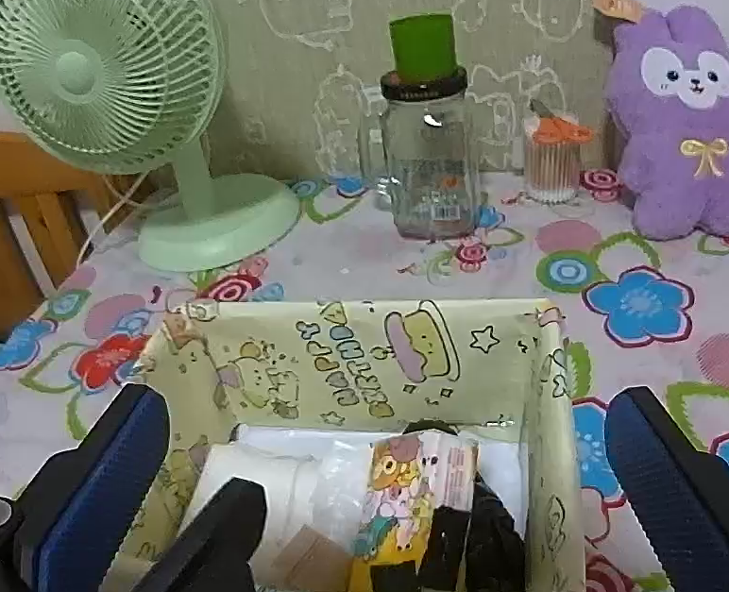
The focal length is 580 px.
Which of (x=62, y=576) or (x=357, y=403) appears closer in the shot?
(x=62, y=576)

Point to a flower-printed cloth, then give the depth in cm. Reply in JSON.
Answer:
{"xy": [721, 332], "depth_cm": 34.5}

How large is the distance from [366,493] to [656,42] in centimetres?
44.1

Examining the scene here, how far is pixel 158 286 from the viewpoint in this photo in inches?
19.67

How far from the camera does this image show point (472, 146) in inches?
18.35

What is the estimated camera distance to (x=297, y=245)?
1.740ft

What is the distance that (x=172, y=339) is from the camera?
0.933 feet

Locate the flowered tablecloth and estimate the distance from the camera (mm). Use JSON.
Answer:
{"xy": [674, 342], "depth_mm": 348}

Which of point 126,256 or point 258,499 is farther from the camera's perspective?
point 126,256

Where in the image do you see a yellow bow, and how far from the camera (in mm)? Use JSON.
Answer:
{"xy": [705, 154], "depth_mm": 406}

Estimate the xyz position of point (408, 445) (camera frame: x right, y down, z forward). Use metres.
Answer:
(0.018, 0.062, 0.234)

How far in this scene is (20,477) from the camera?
1.100ft

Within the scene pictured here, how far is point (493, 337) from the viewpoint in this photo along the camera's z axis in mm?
268

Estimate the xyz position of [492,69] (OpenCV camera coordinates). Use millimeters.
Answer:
(128, -224, 539)

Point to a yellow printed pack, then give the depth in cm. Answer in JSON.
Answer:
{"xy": [400, 512], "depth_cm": 22.2}

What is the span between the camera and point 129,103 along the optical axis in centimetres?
39.1

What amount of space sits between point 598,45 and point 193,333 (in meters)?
0.46

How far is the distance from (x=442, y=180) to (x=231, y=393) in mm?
248

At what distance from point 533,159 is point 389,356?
306mm

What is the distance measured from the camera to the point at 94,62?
0.36 metres

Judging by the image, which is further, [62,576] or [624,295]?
[624,295]
